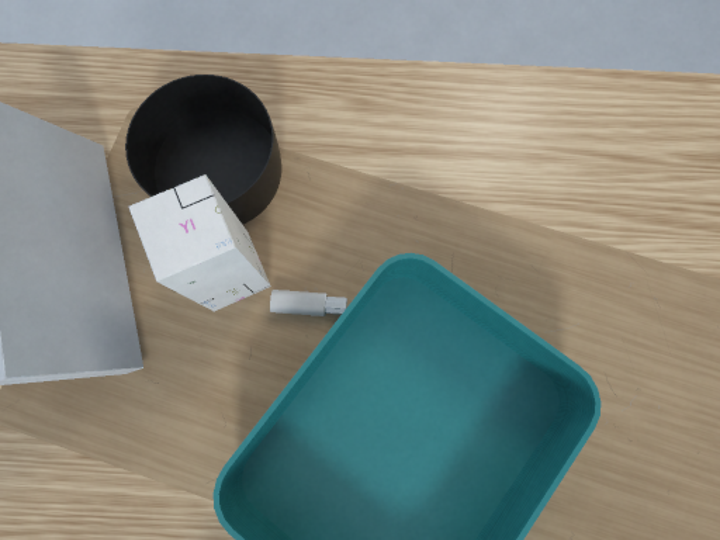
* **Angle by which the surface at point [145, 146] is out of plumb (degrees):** 2°
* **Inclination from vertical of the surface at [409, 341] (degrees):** 90°
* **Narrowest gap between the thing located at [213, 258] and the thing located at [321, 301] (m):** 0.004m
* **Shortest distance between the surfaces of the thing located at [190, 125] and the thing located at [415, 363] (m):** 0.103m
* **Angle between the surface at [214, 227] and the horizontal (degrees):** 0°
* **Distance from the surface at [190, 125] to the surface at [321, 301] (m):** 0.178m
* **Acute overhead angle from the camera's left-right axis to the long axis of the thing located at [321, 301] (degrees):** 4°
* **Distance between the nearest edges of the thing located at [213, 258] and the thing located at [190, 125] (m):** 0.005m
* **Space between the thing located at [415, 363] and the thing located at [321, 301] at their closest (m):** 0.004m
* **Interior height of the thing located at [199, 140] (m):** 0.046m
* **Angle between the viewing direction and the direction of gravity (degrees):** 13°
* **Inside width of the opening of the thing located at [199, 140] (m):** 0.101m
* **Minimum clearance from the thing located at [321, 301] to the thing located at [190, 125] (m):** 0.058m
